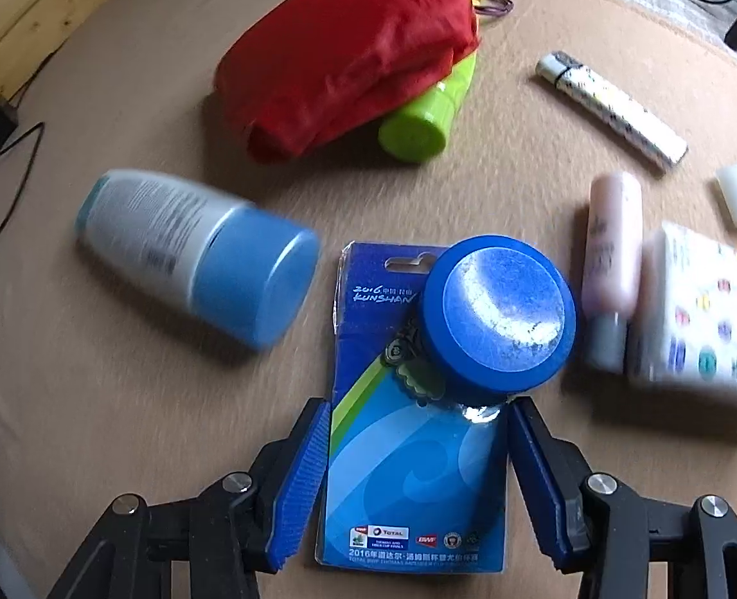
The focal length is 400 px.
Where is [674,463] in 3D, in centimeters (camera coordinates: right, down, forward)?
(10.5, 5.8, 10.0)

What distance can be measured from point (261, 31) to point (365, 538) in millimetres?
202

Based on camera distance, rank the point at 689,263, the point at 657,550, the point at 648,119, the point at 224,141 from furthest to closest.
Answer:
the point at 224,141 > the point at 648,119 > the point at 689,263 > the point at 657,550

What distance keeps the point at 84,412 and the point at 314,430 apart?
0.427 ft

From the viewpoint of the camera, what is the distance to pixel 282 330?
13.4cm

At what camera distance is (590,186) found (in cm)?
13.9

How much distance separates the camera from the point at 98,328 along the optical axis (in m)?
0.160

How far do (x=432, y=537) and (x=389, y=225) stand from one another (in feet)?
0.357

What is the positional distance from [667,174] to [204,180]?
0.705ft

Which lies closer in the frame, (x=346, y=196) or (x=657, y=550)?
(x=657, y=550)

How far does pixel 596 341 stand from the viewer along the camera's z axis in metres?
0.108

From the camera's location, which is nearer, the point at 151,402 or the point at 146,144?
the point at 151,402

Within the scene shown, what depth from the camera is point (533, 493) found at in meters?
0.082

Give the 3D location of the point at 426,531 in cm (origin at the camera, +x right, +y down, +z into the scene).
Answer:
(1.5, 6.8, 10.1)

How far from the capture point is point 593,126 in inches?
5.82

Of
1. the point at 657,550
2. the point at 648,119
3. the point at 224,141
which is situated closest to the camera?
the point at 657,550

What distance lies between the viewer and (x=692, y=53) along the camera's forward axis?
6.18 inches

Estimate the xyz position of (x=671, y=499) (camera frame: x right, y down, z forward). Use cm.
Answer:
(10.3, 7.1, 9.5)

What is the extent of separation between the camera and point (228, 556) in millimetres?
58

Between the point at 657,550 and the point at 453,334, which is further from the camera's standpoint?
the point at 453,334

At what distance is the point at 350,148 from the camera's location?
0.163 meters

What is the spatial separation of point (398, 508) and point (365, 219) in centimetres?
10.2

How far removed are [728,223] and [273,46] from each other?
0.211m
